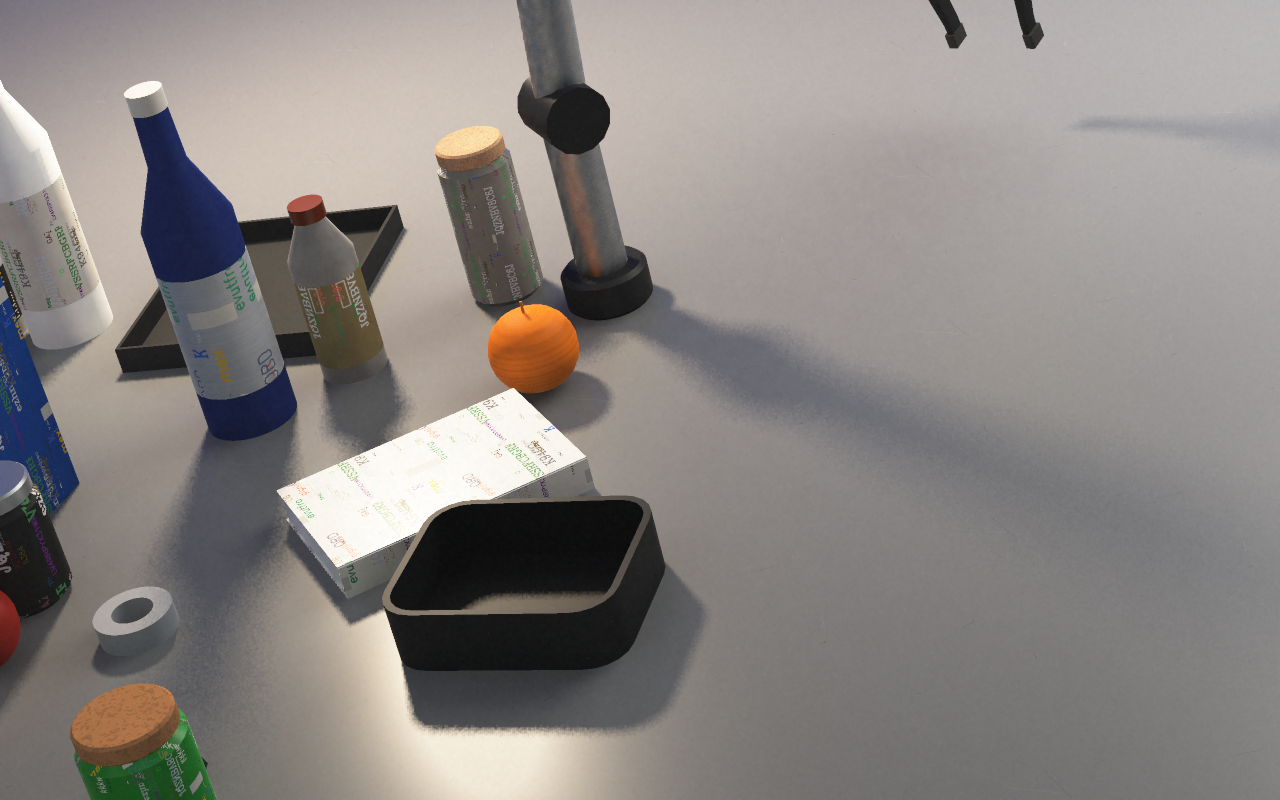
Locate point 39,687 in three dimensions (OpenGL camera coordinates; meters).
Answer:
(-0.435, -0.208, -1.930)

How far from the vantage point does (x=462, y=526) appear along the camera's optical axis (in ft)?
6.35

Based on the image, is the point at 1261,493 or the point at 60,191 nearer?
the point at 1261,493

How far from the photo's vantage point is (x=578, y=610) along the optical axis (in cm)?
177.9

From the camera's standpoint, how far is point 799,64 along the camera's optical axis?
258.9cm

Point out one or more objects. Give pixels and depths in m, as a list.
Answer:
- tray (525, 584): 1.902 m
- book (426, 477): 2.011 m

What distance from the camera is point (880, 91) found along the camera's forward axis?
249.5cm

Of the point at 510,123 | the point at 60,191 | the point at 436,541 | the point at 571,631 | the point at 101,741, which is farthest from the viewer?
the point at 510,123

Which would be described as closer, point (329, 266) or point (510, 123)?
point (329, 266)

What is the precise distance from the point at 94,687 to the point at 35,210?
58.0cm

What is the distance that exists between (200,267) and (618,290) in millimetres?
346

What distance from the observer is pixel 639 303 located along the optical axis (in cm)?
222.4

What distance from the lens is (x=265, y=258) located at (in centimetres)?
246.5

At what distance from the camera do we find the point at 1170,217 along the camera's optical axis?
216.6 cm

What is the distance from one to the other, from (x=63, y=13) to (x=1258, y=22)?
1463 mm

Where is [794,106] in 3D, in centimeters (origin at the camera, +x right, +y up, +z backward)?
(14.6, 27.6, -250.8)

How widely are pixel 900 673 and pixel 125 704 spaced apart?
496 mm

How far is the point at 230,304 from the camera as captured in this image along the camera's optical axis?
6.973 ft
